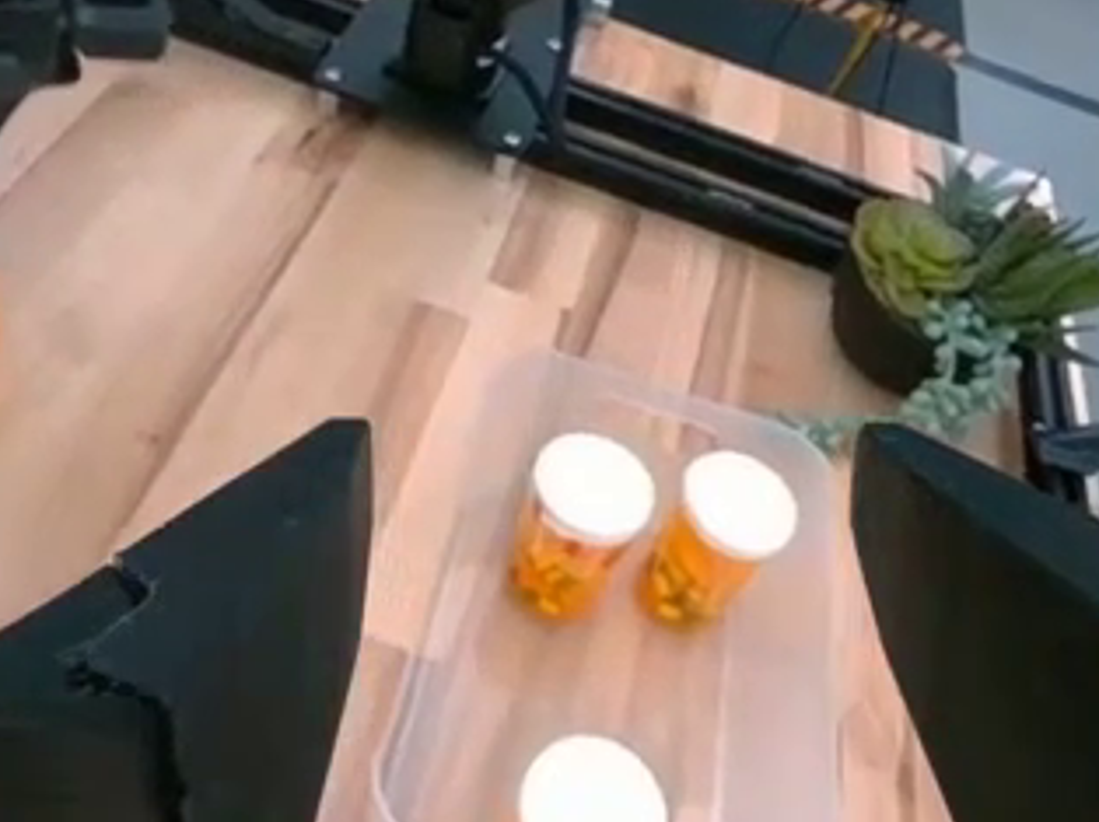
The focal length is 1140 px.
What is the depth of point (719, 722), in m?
0.440
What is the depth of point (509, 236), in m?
0.609
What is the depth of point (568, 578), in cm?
43.3
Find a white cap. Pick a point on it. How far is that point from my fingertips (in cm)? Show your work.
Where the fingertips would meet: at (628, 463), depth: about 10.9 cm
White cap: at (593, 809), depth: about 33.7 cm
Ahead = object depth - fingertip depth = 33.7 - 10.9 = 22.8 cm
Right of the fingertips: about 1.2 cm
Down from the fingertips: about 14.2 cm
Distance = sqrt(ahead^2 + right^2 + down^2) = sqrt(22.8^2 + 1.2^2 + 14.2^2) = 26.9 cm
